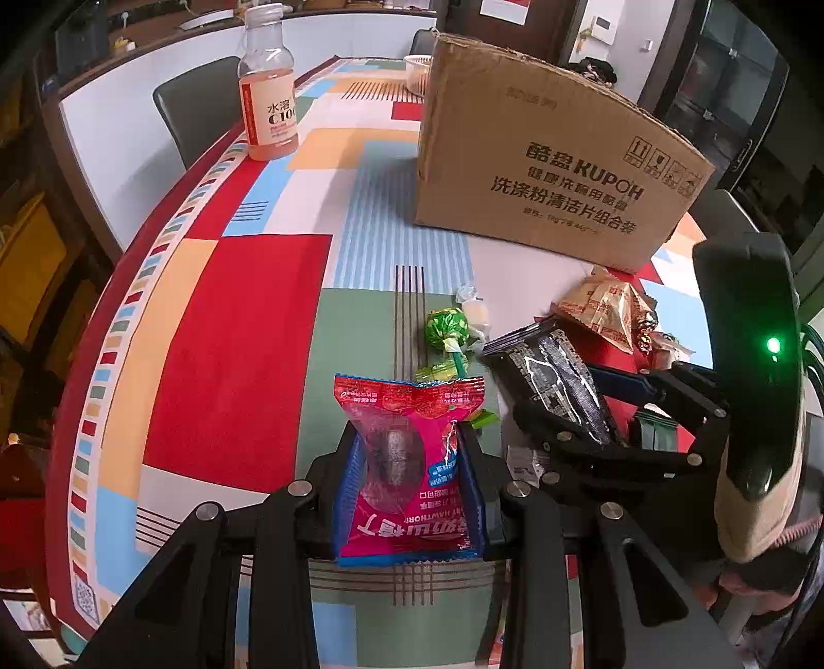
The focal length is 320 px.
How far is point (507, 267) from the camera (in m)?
0.235
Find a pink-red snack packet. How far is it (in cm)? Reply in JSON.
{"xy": [407, 516], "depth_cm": 9.9}
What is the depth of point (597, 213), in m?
0.203
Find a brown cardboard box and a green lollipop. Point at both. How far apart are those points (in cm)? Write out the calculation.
Brown cardboard box: pixel (533, 154), depth ≈ 17.1 cm
Green lollipop: pixel (447, 328), depth ≈ 17.3 cm
Offset in the image plane ≈ 13.5 cm
Depth offset = 17.3 − 17.1 = 0.2 cm
Straight-line distance = √(offset in the image plane² + depth offset²) = √(13.5² + 0.2²) = 13.5 cm
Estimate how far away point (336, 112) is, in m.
0.378
